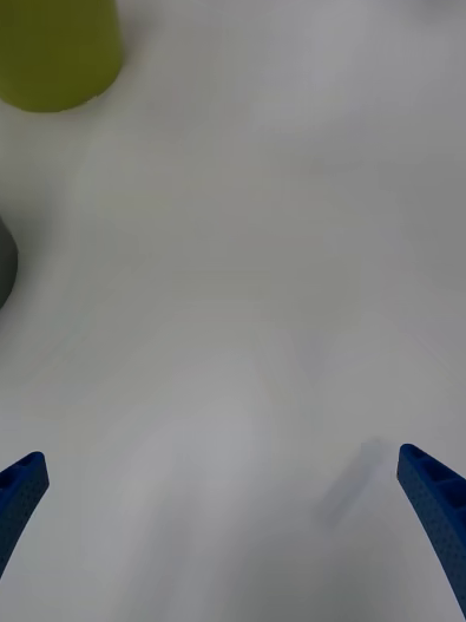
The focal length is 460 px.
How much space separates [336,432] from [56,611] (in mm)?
243

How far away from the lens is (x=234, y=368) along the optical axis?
38.4 cm

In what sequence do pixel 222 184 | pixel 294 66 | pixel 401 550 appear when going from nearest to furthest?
pixel 401 550, pixel 222 184, pixel 294 66

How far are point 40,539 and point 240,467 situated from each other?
15.8 centimetres

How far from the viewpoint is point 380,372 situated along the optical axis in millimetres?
382

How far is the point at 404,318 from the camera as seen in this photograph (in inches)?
15.79

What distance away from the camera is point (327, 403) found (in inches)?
14.63

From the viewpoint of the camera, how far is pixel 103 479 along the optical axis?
0.35 meters

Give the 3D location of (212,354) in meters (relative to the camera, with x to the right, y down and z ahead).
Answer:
(-0.017, 0.037, 0.389)

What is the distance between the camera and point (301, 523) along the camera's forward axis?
0.34 metres

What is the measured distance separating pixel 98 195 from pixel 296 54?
10.78 inches

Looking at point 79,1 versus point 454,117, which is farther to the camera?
point 454,117

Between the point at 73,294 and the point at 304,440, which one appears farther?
the point at 73,294

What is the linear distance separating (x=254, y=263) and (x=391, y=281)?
123mm

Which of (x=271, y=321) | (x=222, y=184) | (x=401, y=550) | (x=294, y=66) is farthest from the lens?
(x=294, y=66)

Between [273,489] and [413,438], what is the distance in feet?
0.39

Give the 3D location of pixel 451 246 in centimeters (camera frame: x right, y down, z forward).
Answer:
(20.0, -5.9, 42.8)

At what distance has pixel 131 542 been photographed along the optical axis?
33.2 centimetres

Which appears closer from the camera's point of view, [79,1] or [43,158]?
[79,1]

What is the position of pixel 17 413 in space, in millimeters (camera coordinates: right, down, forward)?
(-176, 84, 371)

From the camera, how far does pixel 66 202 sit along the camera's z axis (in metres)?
0.45

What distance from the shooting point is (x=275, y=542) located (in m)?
0.33

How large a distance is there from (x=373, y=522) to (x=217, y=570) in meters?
0.12
